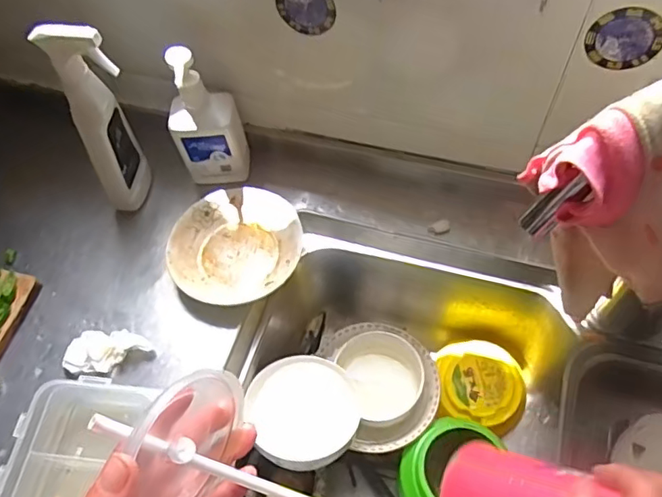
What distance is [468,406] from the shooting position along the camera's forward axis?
0.766 m

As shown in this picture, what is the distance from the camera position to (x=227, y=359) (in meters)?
0.653

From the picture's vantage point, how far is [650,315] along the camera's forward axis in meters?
0.640

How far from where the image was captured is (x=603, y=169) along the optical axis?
32.4cm

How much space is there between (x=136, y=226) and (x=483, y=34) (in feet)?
2.260

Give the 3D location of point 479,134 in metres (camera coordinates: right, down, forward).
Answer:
(0.282, -0.215, 1.023)

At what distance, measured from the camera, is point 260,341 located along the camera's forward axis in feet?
2.276

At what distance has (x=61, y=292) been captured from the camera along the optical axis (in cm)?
70.7

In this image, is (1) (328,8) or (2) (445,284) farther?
(2) (445,284)

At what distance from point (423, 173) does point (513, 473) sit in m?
0.476

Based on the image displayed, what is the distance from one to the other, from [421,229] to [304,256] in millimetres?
164

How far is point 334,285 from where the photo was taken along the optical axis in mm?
889

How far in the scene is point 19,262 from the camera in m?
0.736

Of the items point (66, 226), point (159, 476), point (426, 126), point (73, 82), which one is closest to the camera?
point (159, 476)

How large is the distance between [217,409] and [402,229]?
0.441m

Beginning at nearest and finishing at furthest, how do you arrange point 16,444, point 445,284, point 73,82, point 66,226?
point 16,444
point 73,82
point 66,226
point 445,284

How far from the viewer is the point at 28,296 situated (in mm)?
691

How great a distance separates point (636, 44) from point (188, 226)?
54.8 cm

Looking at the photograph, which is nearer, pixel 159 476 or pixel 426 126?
pixel 159 476

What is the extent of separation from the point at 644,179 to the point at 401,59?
723mm

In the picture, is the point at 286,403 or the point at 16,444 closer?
the point at 16,444

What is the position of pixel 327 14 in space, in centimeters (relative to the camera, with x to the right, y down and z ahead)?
(-0.3, -25.5, 58.9)

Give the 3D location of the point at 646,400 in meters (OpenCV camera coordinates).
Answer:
(0.390, 0.188, 0.668)
